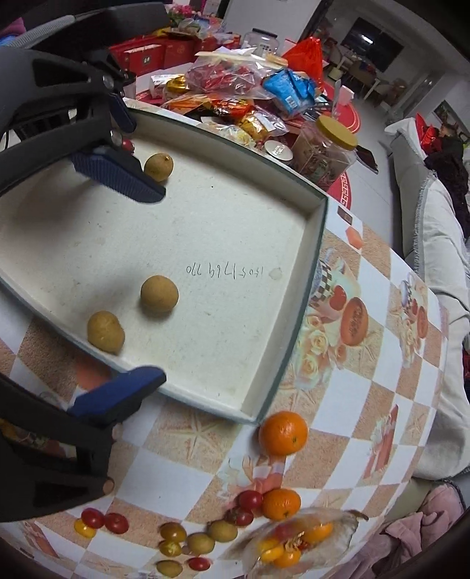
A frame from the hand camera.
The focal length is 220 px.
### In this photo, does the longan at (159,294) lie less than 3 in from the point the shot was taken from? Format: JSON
{"answer": false}

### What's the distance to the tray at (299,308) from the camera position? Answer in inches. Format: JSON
{"answer_in": 6.1}

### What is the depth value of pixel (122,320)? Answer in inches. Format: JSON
{"answer_in": 5.8}

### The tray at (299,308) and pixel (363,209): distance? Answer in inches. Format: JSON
{"answer_in": 53.2}

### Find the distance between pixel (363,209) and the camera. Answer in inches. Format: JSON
{"answer_in": 44.2}

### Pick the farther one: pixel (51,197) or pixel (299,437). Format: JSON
{"answer": "pixel (51,197)"}

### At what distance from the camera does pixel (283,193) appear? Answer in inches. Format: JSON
{"answer_in": 8.3}

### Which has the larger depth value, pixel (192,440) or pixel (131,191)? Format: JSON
{"answer": "pixel (192,440)"}

